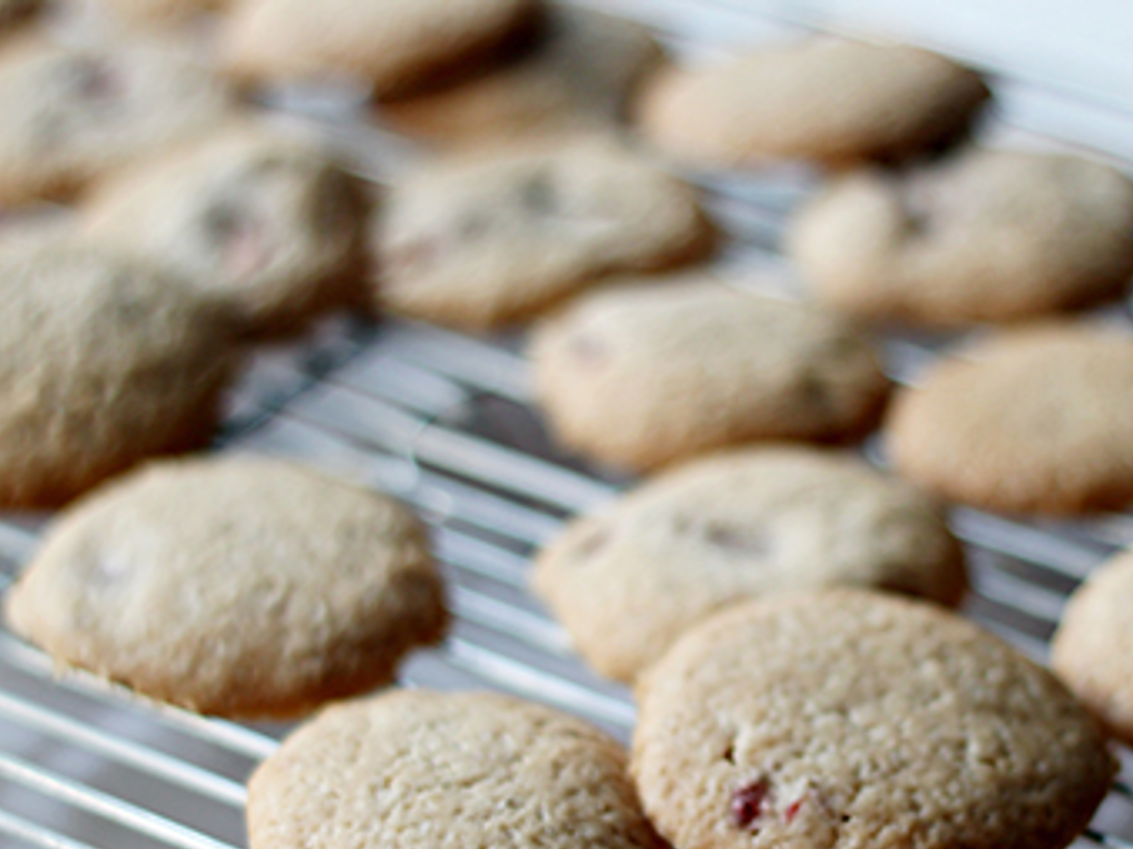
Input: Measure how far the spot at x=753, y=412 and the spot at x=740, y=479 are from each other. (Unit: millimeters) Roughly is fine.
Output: approx. 24mm
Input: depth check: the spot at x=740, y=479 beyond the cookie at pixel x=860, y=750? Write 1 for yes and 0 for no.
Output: 1
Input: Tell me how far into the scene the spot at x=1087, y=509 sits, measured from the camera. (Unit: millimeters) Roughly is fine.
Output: approx. 422mm
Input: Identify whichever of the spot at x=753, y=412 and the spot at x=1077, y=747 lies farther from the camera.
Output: the spot at x=753, y=412
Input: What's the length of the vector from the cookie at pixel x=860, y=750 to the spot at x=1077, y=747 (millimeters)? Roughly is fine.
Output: approx. 29mm
